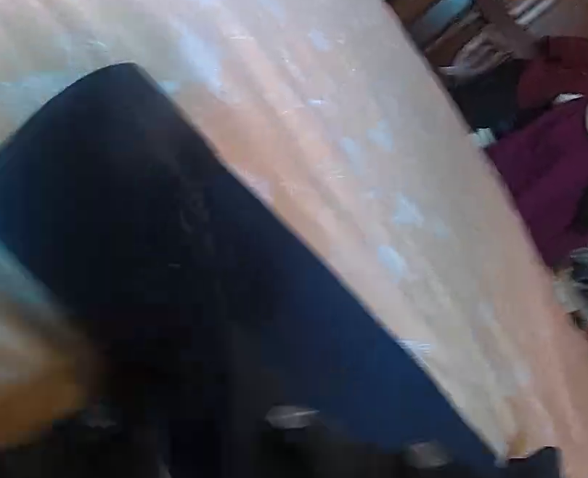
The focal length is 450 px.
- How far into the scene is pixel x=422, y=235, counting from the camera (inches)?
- About 13.8 inches from the camera.
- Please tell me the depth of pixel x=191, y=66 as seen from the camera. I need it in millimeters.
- Somewhere near 205 millimeters.
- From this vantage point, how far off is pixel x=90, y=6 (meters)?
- 0.167 meters.
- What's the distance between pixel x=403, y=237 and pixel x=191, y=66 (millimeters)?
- My estimate is 188 millimeters.
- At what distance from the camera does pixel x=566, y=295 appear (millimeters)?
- It's 1424 millimeters away.
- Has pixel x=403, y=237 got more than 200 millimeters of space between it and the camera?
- yep
